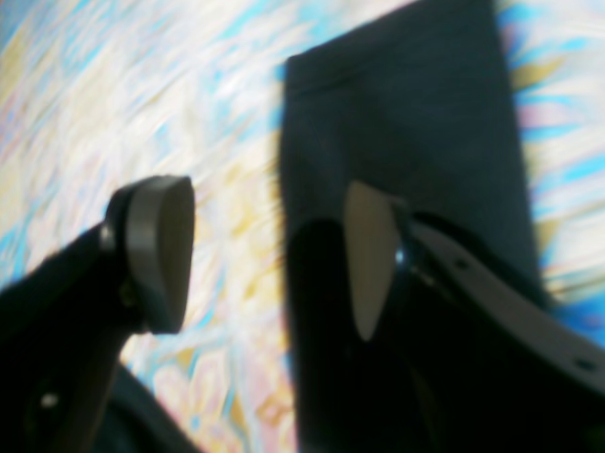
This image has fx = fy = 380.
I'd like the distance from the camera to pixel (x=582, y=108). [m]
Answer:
Roughly 0.138 meters from the viewpoint.
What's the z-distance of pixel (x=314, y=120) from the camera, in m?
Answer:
Roughly 0.192 meters.
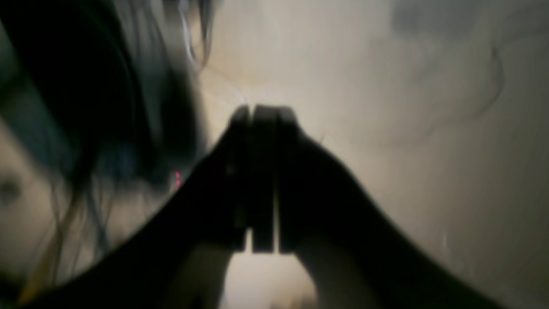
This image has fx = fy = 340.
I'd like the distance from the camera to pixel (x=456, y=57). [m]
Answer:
Roughly 0.157 meters from the viewpoint.
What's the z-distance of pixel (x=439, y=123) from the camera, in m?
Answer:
Roughly 0.175 meters.
